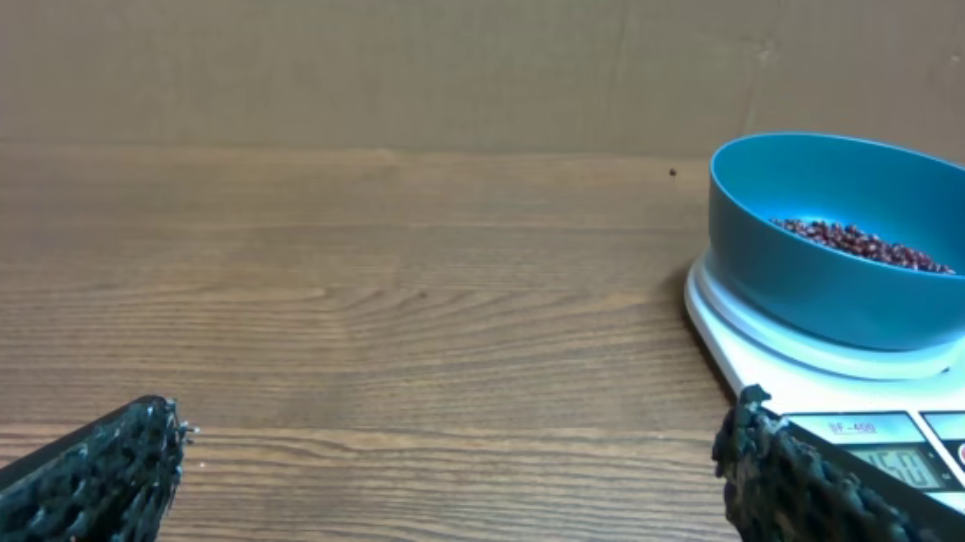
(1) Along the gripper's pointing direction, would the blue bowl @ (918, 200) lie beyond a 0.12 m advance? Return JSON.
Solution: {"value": true}
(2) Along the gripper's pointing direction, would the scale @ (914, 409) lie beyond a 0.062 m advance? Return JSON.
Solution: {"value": true}
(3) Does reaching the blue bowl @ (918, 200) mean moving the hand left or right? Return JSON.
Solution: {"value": "right"}
